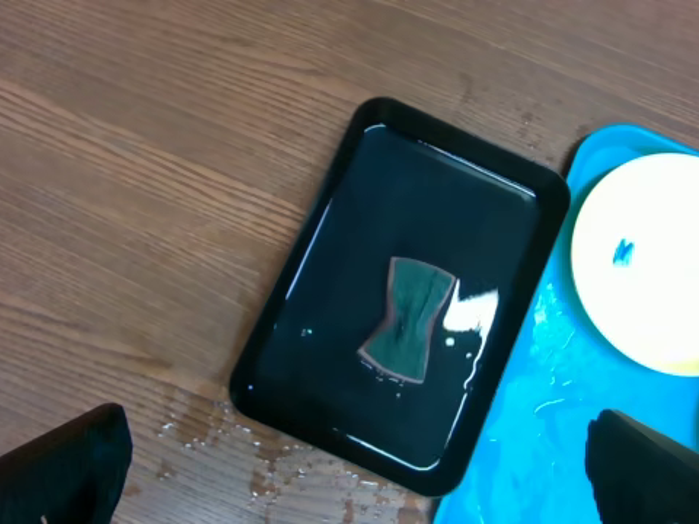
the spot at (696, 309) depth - 0.394 m
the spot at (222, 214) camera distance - 0.404 m
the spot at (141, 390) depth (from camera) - 0.383 m
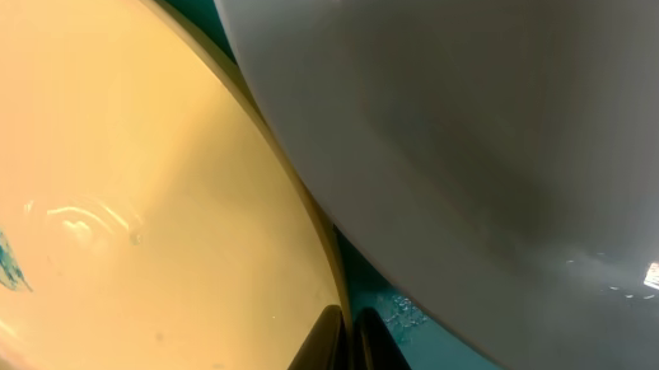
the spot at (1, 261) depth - 0.149 m
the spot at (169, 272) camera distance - 0.127 m
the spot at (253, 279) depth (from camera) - 0.116 m
